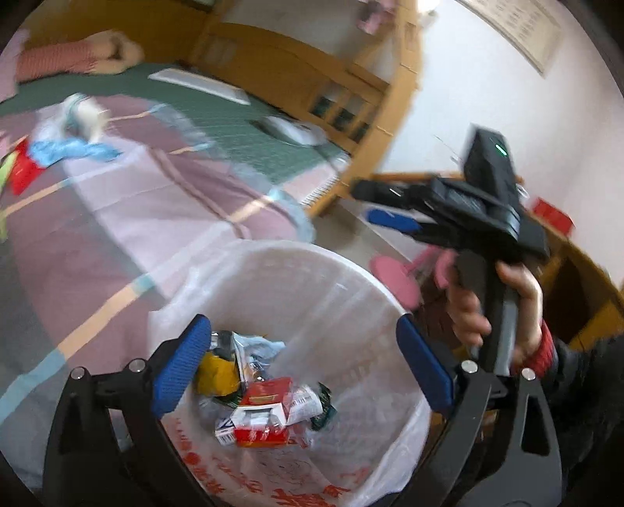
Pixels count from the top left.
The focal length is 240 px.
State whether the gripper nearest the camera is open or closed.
It is open.
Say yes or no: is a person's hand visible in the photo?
Yes, on the right.
depth check: the point at [277, 172] vs the point at [252, 344], which is farther
Answer in JSON.
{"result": "point at [277, 172]"}
is the camera less than 10 inches away from the point at [149, 84]
Answer in JSON.
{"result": false}
Is the gap between the camera and the white bin at [312, 254] smaller than 20 inches? Answer in JSON.
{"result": true}
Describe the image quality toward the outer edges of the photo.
The outer areas look blurry and somewhat stretched by the wide-angle lens.
